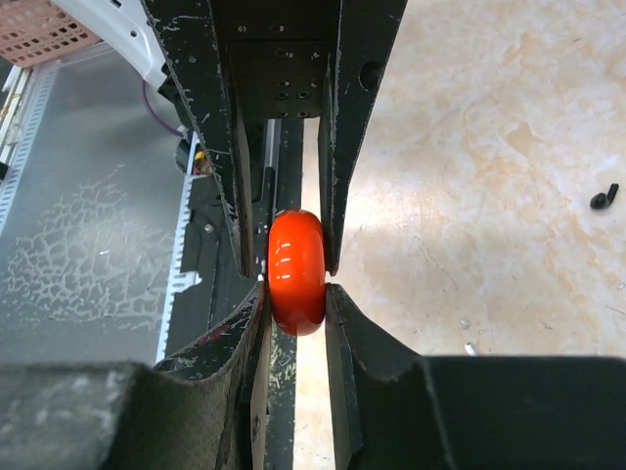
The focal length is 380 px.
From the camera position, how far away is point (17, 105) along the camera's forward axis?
0.739 meters

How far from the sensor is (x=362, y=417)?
0.212 feet

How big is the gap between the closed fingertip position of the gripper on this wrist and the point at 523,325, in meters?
0.269

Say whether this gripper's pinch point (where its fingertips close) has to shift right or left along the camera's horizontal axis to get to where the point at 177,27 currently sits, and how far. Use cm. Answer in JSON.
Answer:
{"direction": "left", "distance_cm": 3.6}

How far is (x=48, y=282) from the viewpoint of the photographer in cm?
53.4

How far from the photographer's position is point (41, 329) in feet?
1.659

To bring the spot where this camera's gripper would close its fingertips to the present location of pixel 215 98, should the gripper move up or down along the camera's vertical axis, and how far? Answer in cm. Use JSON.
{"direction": "up", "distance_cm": 6.6}

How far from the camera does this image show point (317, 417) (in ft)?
1.186

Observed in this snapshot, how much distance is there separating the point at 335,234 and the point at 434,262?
252mm

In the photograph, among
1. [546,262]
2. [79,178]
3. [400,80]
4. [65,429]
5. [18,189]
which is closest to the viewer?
[65,429]

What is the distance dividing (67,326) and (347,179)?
0.500 m

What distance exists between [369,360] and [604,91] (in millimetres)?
453

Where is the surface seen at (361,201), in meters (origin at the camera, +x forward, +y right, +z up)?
(0.429, 0.054, 0.041)

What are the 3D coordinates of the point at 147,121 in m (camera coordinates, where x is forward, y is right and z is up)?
(0.595, -0.259, 0.182)

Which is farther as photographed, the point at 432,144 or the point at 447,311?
the point at 432,144

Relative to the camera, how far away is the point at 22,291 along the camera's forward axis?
1.784ft

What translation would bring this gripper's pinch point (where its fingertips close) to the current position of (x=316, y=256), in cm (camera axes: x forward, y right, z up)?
(-1.2, 0.5, 1.4)

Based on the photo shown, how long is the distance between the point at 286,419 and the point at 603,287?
1.020 ft

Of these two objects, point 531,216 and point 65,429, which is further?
point 531,216

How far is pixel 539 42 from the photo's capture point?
42.7 cm

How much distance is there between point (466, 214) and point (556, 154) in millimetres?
106

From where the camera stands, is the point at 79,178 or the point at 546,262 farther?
the point at 79,178

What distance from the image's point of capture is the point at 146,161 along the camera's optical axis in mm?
562

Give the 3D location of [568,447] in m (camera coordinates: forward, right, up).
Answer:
(0.030, 0.020, -0.017)

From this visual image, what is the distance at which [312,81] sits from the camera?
6.43 inches

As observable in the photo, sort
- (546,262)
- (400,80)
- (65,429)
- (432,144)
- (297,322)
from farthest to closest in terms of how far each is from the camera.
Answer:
(400,80)
(432,144)
(546,262)
(297,322)
(65,429)
